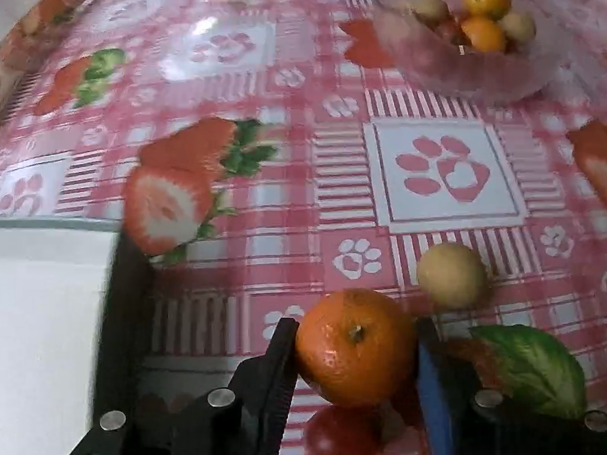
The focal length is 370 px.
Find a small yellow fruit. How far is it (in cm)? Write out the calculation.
Position in the image: (453, 276)
Endpoints: (430, 248), (477, 302)
Apparent size = √((477 − 430)² + (302 − 248)²) = 72 px
Physical size ≈ 2.8 cm
Depth = focal length × physical size / apparent size = 370 × 2.8 / 72 = 14.4 cm
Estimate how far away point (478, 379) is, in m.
0.086
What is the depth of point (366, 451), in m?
0.104
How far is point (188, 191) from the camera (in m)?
0.168
